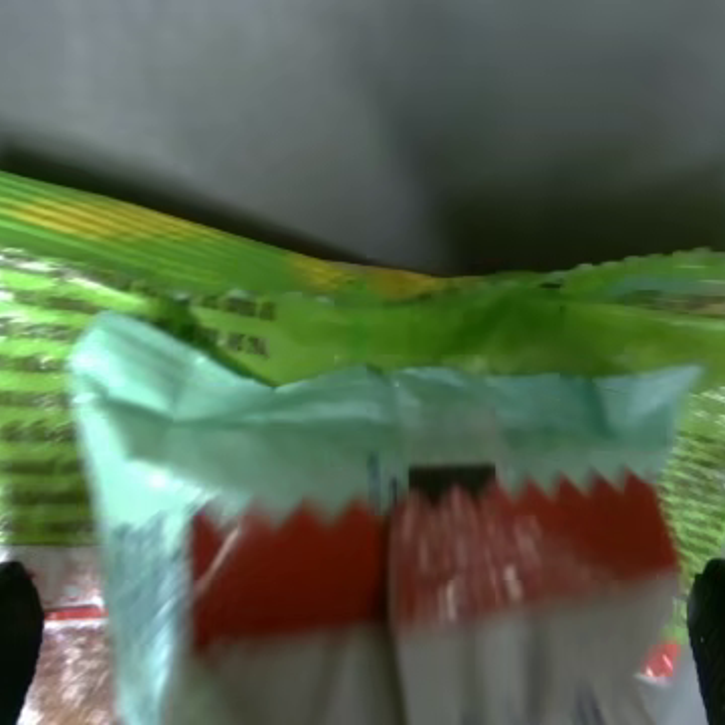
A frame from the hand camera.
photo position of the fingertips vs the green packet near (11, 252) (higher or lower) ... lower
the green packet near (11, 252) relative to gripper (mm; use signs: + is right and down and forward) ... [-45, -48, 11]
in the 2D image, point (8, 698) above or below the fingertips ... below
